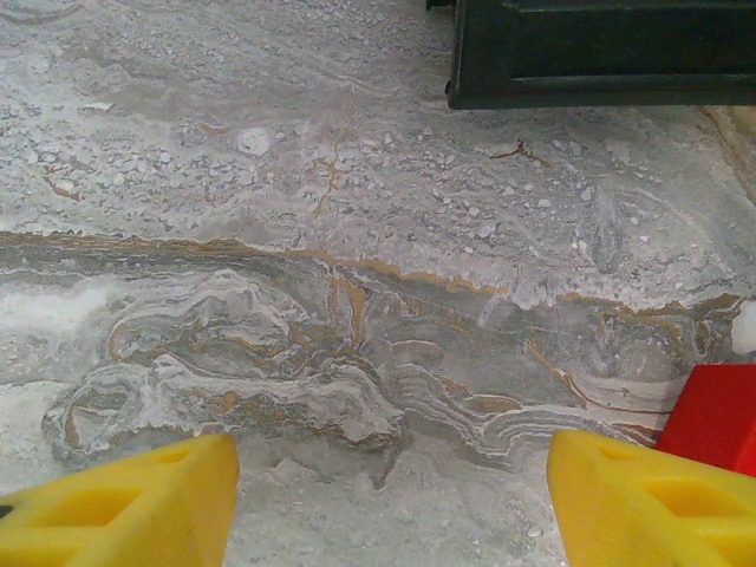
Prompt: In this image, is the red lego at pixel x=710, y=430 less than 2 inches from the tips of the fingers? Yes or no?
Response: No.

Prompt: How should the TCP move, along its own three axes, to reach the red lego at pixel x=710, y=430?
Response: Right: 3.5 inches, down: 0.8 inches, forward: 1.2 inches.

